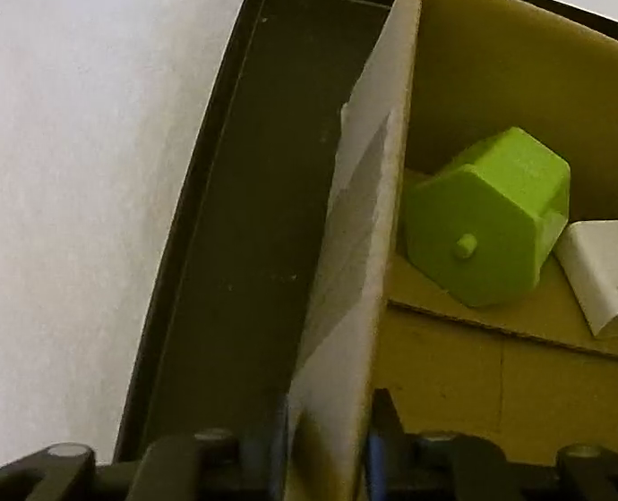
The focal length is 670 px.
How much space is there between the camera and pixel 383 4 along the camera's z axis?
0.361 m

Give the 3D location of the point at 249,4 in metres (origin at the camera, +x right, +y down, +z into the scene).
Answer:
(-0.029, -0.120, 0.307)

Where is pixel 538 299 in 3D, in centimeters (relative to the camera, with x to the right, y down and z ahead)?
(9.2, 2.0, 25.5)

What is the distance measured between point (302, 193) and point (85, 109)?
0.109 meters

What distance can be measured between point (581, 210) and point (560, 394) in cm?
8.4

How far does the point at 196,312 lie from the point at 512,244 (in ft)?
0.379

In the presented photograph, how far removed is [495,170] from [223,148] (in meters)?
0.120

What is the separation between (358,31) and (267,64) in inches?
2.39

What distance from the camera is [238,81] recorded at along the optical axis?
1.013 ft

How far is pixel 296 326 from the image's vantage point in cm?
24.4

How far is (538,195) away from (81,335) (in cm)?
17.0

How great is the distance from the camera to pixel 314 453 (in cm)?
13.8

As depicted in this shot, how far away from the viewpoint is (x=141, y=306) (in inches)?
9.47

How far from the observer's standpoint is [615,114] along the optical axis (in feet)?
0.765

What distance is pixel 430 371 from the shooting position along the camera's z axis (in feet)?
0.758

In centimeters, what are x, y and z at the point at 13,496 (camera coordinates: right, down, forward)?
(-4.3, 3.5, 8.4)

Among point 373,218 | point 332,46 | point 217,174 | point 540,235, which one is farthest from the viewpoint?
point 332,46

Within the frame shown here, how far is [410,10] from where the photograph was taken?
19.0 centimetres

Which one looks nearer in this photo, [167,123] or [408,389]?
[408,389]

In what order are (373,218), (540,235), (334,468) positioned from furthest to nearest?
(540,235) > (373,218) > (334,468)

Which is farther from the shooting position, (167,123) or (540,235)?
(167,123)

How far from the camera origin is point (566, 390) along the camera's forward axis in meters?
0.237
